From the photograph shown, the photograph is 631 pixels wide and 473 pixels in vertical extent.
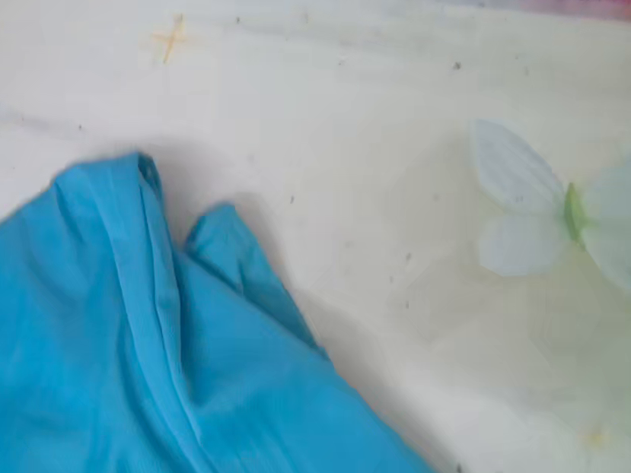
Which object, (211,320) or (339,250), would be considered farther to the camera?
(339,250)

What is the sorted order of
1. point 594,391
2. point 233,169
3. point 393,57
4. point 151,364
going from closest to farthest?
point 151,364 → point 594,391 → point 233,169 → point 393,57

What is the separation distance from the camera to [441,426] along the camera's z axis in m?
0.247

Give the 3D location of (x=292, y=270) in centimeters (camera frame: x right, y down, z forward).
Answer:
(-1.4, 1.8, 27.9)

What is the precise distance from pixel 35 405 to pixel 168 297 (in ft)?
0.294

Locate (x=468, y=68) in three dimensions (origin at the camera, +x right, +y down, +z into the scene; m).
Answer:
(0.082, -0.085, 0.331)

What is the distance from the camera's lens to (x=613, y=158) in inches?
12.04

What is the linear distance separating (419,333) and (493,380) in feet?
0.129

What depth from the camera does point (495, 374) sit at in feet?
0.846

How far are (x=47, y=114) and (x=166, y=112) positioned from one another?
0.080m

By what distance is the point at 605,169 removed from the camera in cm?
30.4

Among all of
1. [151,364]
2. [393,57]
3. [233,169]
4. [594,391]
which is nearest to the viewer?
[151,364]

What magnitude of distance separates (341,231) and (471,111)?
0.321 feet

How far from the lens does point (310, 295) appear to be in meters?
0.273

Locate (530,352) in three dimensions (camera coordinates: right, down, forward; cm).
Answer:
(10.0, 5.4, 26.3)

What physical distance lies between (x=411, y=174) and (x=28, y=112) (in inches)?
9.59

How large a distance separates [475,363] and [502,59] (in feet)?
0.548

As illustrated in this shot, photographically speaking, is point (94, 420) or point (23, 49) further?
point (23, 49)

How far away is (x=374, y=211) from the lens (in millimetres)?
294

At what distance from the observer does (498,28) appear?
0.342m

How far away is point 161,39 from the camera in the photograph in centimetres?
34.5

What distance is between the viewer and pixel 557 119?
0.316 metres

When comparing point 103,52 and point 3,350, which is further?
point 103,52
